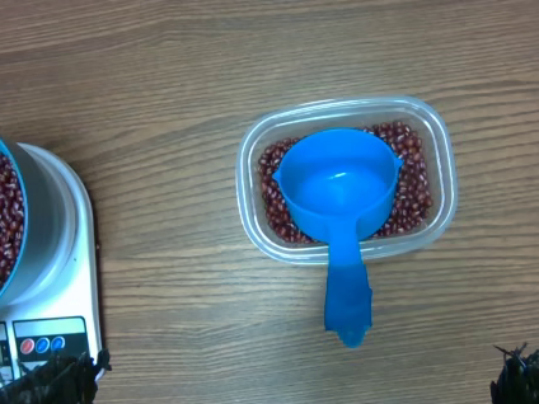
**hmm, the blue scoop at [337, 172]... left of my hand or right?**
right

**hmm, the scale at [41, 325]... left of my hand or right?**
left

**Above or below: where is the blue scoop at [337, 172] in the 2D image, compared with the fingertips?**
above

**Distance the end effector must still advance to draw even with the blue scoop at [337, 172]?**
24.9 centimetres

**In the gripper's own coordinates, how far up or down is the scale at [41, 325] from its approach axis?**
16.2 centimetres down

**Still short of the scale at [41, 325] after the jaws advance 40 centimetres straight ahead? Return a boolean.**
false

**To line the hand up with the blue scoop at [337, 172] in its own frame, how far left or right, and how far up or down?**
2.9 centimetres right; 2.7 centimetres down

